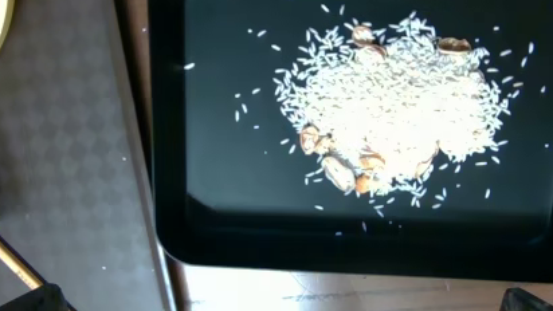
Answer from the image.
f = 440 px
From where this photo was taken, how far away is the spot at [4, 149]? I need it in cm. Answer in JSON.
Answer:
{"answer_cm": 30.7}
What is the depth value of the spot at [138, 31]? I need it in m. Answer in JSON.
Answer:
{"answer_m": 0.287}
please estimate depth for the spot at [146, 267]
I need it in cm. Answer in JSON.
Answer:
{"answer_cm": 31.8}
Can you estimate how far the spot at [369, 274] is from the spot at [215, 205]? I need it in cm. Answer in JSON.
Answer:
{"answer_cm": 11.4}
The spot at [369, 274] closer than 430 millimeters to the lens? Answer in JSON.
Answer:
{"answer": true}
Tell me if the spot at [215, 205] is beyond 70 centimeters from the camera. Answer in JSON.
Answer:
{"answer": false}
